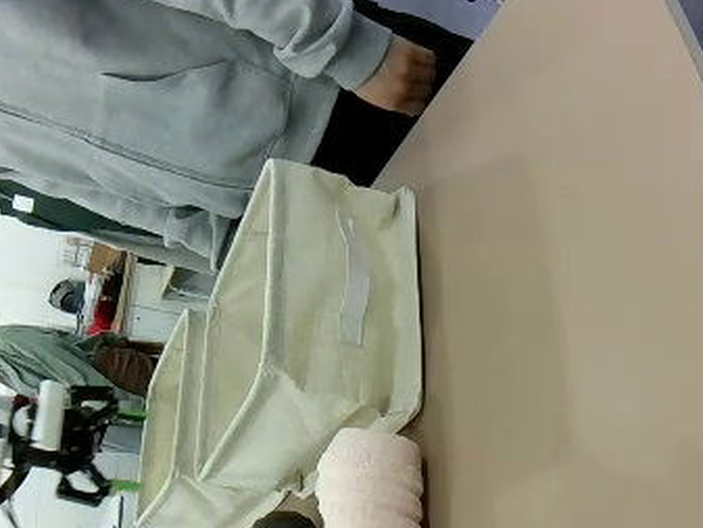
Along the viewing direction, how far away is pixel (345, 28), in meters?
0.707 meters.
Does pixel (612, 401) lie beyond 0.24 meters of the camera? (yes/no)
Yes.
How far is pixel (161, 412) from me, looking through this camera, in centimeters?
102.1 centimeters.
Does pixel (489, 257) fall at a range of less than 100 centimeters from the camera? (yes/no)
Yes.
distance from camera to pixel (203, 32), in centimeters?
77.3 centimeters.
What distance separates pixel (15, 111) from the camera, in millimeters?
787 millimeters.
